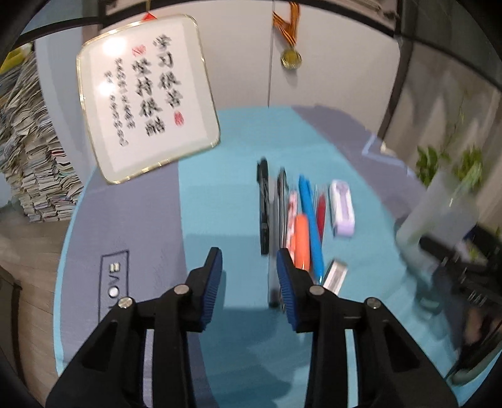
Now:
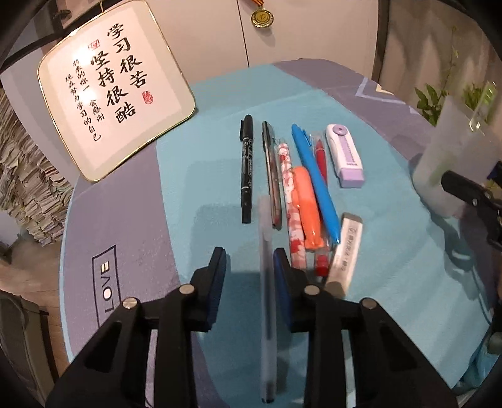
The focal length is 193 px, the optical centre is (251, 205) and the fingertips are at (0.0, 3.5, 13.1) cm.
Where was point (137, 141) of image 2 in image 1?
[161, 157]
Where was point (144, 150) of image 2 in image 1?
[166, 167]
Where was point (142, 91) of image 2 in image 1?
[175, 111]
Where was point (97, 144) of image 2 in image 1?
[123, 149]
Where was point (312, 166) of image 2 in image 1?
[313, 217]
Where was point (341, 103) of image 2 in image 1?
[347, 160]
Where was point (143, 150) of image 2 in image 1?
[165, 167]
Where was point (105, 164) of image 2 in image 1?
[126, 170]
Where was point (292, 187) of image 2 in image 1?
[292, 231]
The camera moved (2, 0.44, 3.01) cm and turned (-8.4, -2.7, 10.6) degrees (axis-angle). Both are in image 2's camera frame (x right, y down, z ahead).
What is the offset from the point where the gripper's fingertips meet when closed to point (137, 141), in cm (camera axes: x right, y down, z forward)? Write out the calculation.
Same point in image 1: (161, 157)
Lens distortion: too large to triangulate
Depth ~ 21.3 cm
Right of the camera ~ -15.2 cm
Down from the camera ~ -8.5 cm
Offset = (right, down, depth) - fingertips = (-15.2, -8.5, 21.3) - (0.0, 3.5, 13.1) = (-15.2, -12.0, 8.2) cm
Would closing now pinch that exact spot? no
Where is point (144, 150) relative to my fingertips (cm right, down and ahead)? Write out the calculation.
Same point in image 1: (166, 167)
Lens distortion: too large to triangulate
Depth ~ 21.8 cm
Right of the camera ~ -14.1 cm
Down from the camera ~ -7.2 cm
Offset = (right, down, depth) - fingertips = (-14.1, -7.2, 21.8) - (0.0, 3.5, 13.1) = (-14.1, -10.7, 8.7) cm
Would closing now pinch that exact spot? no
